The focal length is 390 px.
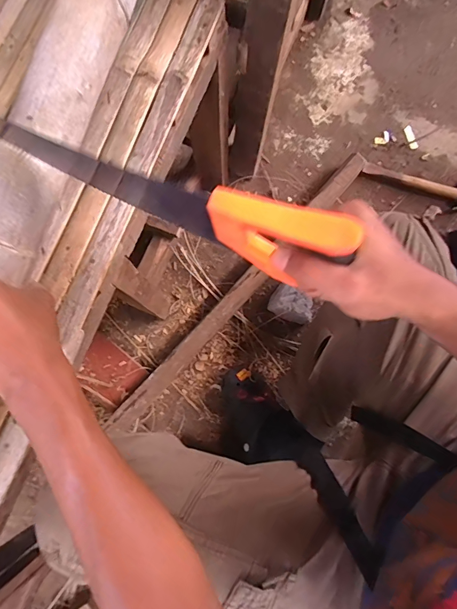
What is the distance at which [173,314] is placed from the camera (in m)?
0.85

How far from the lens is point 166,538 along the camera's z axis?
0.976ft

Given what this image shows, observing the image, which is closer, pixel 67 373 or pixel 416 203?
pixel 67 373

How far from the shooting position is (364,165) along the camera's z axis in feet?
2.93

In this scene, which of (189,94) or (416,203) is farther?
(416,203)

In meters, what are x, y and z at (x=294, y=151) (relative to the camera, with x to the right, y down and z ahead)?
(0.158, -0.364, 0.913)

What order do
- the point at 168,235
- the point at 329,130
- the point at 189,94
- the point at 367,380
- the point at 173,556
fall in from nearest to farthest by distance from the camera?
the point at 173,556, the point at 189,94, the point at 367,380, the point at 168,235, the point at 329,130

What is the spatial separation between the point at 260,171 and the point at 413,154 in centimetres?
36.3

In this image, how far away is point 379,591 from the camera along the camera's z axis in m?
0.31

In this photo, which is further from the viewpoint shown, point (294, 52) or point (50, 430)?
point (294, 52)

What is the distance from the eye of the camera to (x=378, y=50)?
951 mm

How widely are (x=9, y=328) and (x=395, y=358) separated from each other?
0.49 m

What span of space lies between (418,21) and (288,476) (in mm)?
1120

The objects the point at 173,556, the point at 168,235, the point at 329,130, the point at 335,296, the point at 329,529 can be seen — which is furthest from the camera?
the point at 329,130

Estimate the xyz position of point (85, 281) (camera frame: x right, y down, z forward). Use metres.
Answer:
(-0.151, -0.025, 0.407)

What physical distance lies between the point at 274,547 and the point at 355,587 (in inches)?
4.05

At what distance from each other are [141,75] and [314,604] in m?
0.60

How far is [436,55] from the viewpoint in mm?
959

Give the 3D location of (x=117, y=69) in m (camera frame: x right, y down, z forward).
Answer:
(-0.131, -0.278, 0.455)

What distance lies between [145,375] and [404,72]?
935mm

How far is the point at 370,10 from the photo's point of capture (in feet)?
3.19

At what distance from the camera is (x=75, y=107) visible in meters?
0.36

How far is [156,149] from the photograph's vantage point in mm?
437
